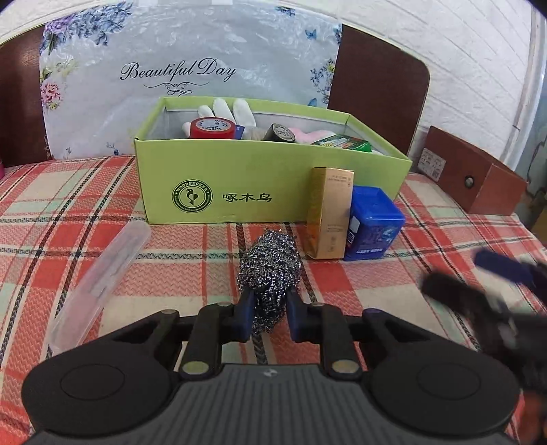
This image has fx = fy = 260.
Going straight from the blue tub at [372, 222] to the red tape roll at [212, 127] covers 18 centimeters.
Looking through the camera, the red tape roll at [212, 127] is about 23 centimeters away.
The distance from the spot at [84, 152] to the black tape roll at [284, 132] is 34 centimeters.
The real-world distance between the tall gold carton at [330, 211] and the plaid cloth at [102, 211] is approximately 23 centimeters.
